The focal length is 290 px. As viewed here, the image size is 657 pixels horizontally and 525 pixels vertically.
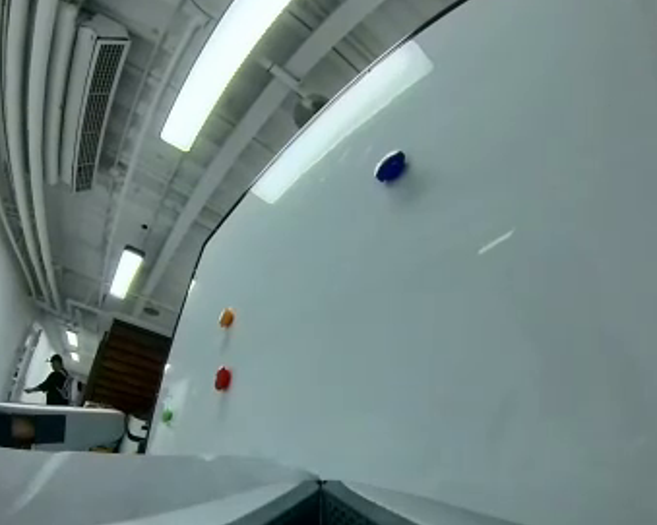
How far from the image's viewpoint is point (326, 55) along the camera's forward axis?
1442mm

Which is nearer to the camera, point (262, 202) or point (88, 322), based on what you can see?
point (262, 202)

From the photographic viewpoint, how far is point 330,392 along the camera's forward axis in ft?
0.576

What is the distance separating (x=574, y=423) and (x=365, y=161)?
27.9 cm

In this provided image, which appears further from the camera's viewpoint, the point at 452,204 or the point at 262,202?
the point at 262,202

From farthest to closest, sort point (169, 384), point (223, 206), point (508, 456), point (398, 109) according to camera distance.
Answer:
point (223, 206), point (169, 384), point (398, 109), point (508, 456)

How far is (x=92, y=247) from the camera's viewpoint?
260.2cm

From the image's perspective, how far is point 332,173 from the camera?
0.352 meters

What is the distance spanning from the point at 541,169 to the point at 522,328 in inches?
3.63

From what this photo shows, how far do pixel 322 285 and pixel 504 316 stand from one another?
153mm

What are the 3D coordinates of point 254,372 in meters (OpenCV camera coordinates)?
(-0.072, 0.105, 0.263)

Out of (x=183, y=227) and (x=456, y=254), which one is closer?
(x=456, y=254)

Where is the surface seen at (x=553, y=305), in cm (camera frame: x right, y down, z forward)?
(9.5, 1.4, 10.6)

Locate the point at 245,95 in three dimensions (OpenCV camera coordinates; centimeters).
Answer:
(-45.8, -95.7, 158.4)

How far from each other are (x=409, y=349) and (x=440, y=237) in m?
0.071

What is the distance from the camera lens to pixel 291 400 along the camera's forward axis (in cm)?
20.0

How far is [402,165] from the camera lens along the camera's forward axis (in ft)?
0.792

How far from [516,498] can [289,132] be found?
1.936m

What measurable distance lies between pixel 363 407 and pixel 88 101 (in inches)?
82.69

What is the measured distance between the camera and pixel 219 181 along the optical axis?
6.356ft

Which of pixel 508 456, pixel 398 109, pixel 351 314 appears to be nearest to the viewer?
pixel 508 456

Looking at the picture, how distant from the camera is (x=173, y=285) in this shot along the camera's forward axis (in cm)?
296.8

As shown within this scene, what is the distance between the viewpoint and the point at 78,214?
2265 mm
